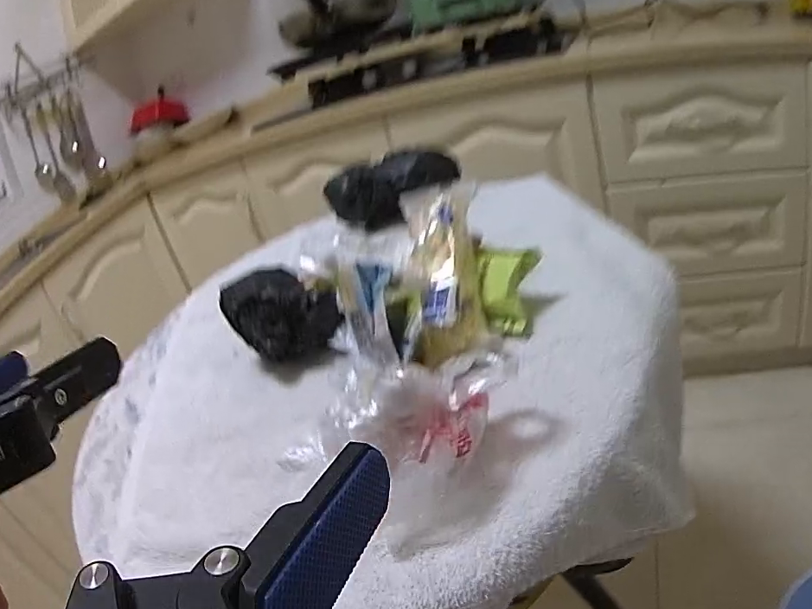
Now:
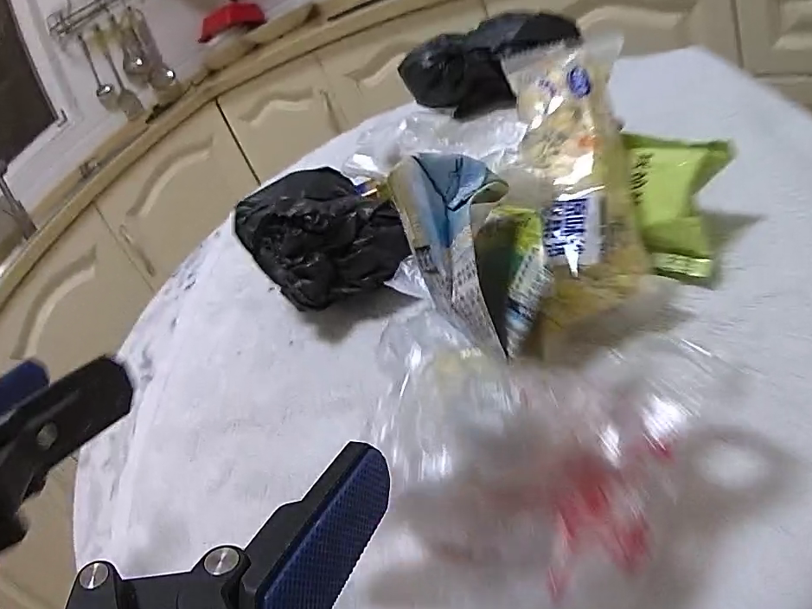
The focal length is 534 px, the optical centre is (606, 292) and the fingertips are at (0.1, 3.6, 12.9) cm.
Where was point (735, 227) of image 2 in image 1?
[546, 301]
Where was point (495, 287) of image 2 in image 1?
[396, 333]
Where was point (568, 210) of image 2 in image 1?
[438, 295]
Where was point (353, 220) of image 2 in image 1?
[304, 302]
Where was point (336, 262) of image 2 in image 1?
[293, 329]
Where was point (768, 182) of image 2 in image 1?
[574, 272]
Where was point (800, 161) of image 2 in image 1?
[598, 257]
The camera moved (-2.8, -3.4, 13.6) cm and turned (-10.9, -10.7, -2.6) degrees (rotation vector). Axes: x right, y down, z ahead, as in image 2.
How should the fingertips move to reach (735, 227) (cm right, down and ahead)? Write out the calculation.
Match in image 1: (546, 301)
Lens distortion: small
Without the rotation = (546, 301) rotated by (10.9, 10.7, 2.6) degrees = (648, 198)
Parallax in x = 648 - 735 = -87 px
Pixels from centre = 648 - 606 = 42 px
Depth = (focal length * move right - pixels from centre * move ahead) / parallax = (534 * (-2.8) - 42 * 13.6) / (-87) = (-1495.2 - 571.2) / (-87) = -2066.4 / (-87) = 23.8 cm
Right of the camera: about 5.9 cm
Down from the camera: about -3.0 cm
Offset = (right, down, depth) - fingertips = (5.9, -3.0, 23.8) - (0.1, 3.6, 12.9) = (5.8, -6.6, 10.9) cm
If I closed now, would that point be between the fingertips? no
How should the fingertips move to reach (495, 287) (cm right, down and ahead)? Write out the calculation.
Match in image 1: (396, 333)
Lens distortion: too large to triangulate
Depth by eye: about 18.2 cm
Right of the camera = (x - centre x) * depth / focal length = (495 - 606) * 18.2 / 534 = -3.8 cm
Down from the camera = (y - centre y) * depth / focal length = (287 - 292) * 18.2 / 534 = -0.2 cm
Offset = (right, down, depth) - fingertips = (-3.8, -0.2, 18.2) - (0.1, 3.6, 12.9) = (-3.9, -3.8, 5.3) cm
If I closed now, would that point be between the fingertips? no
